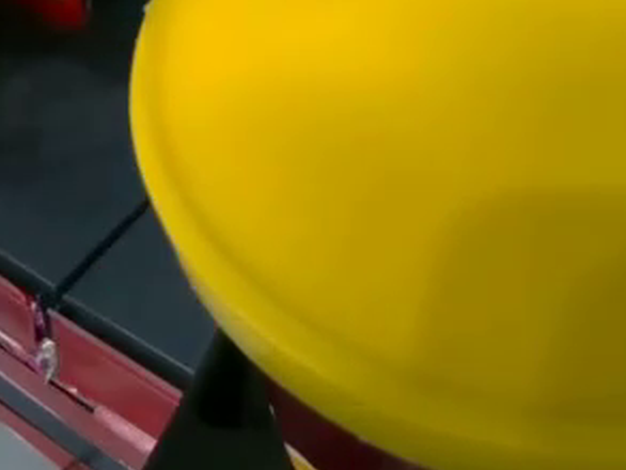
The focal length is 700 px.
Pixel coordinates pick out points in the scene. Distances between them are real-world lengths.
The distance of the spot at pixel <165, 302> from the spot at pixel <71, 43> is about twenty-three centimetres.
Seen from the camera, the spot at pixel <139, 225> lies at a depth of thirty-eight centimetres.
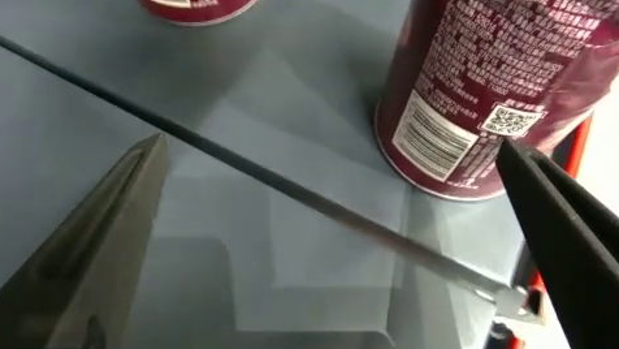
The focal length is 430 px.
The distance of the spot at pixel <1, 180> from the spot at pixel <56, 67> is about six centimetres.
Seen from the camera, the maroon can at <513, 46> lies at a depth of ten centimetres.
